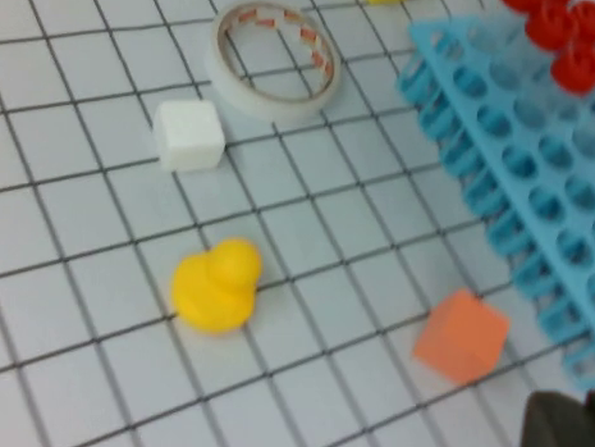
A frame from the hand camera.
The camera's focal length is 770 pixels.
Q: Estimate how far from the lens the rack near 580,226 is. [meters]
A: 0.489 m
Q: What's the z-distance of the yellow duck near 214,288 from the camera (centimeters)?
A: 40.7 cm
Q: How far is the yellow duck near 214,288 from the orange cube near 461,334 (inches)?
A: 5.5 in
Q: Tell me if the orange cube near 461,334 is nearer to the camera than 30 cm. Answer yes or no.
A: no
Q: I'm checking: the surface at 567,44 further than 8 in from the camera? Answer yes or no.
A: yes
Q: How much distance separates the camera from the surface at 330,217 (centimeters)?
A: 49.1 cm
